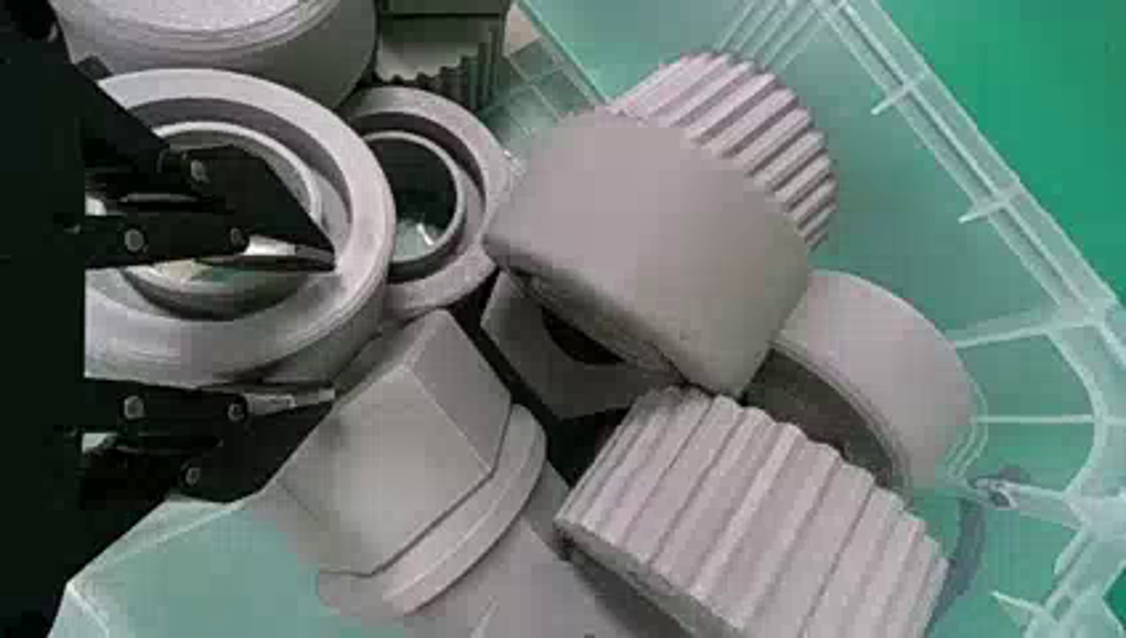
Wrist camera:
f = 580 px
For the hexagonal nut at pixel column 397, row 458 to get to the smooth gray cylinder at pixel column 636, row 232, it must be dragged across the image to the right.
Toward the smooth gray cylinder, the hexagonal nut must move in the image in this vertical direction: up.
